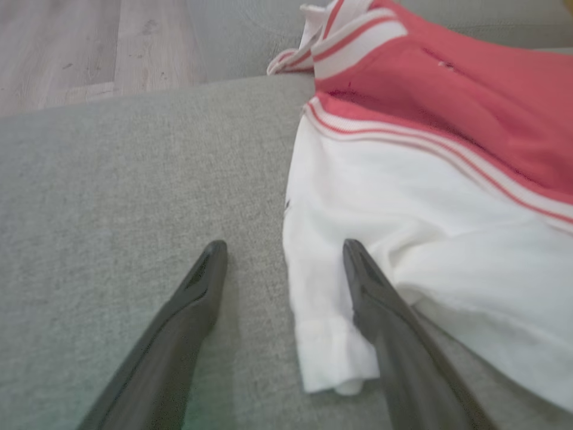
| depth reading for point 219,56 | 43 cm |
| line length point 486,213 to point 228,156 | 11 cm |
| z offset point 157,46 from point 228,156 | 86 cm |
